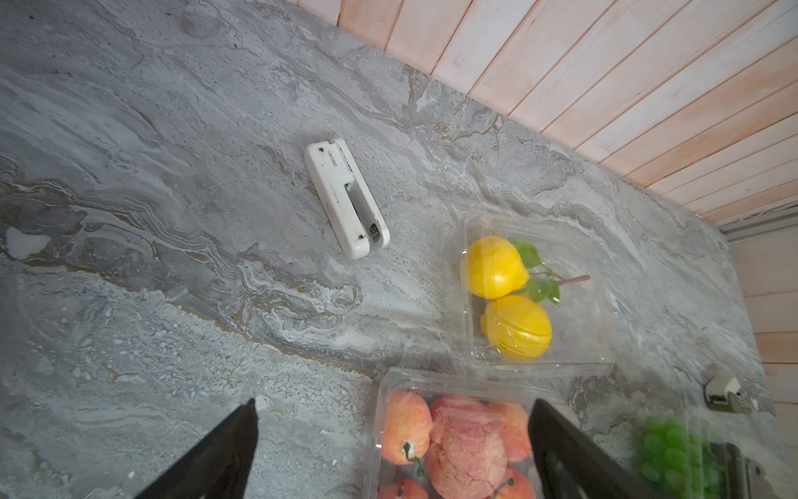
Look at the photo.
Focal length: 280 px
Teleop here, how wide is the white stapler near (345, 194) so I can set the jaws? About 4.3 cm
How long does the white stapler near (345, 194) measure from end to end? About 10.0 cm
